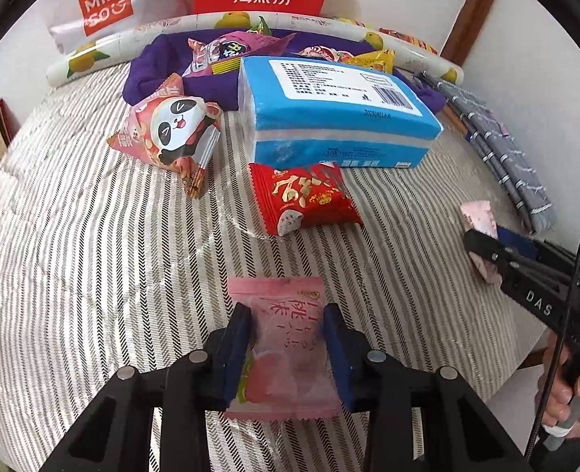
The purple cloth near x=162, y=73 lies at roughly 20.5cm from the camera.
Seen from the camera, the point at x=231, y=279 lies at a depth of 11.6cm.
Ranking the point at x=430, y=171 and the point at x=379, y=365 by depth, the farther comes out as the point at x=430, y=171.
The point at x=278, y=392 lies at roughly 9.3cm from the camera.
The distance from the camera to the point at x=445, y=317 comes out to 15.1cm.
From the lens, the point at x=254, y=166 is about 15.7cm away.
